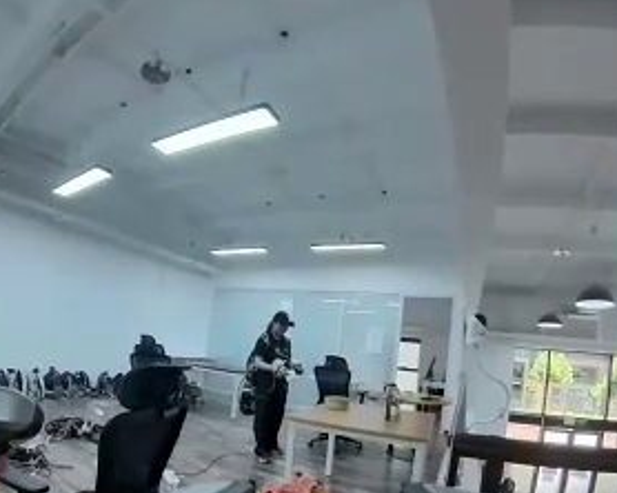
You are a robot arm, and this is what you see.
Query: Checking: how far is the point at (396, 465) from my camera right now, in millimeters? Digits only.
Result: 3153
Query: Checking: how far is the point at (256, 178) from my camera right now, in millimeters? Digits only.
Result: 5107
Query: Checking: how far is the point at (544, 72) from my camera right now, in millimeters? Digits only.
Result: 2415
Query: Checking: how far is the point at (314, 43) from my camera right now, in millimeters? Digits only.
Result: 2738
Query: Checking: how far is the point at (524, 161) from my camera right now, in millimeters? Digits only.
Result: 3364
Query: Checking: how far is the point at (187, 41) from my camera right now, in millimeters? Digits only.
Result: 2776
